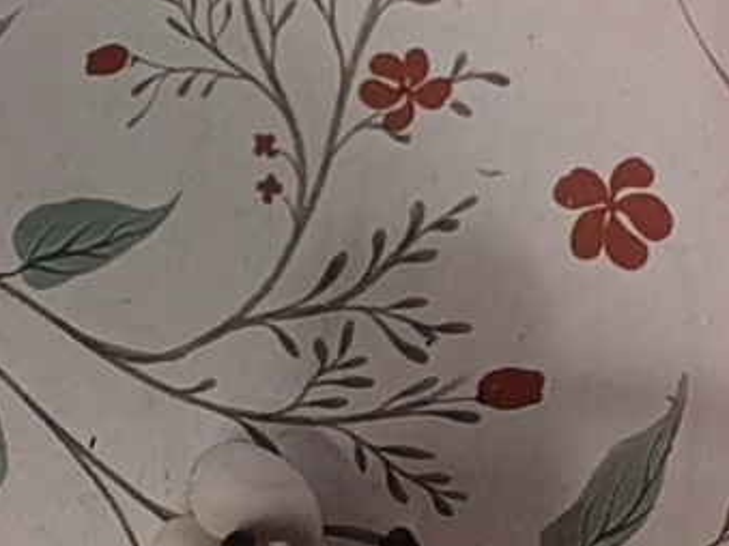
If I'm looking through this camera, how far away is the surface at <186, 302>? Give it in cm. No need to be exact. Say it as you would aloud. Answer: eleven centimetres
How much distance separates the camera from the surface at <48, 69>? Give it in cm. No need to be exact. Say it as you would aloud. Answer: eleven centimetres
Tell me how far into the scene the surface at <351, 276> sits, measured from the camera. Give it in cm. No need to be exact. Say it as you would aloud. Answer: eleven centimetres
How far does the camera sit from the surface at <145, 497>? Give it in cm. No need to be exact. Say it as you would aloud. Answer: eleven centimetres
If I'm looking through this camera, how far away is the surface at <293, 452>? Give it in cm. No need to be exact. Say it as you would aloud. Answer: eleven centimetres
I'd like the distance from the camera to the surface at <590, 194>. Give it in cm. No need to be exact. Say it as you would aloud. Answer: ten centimetres
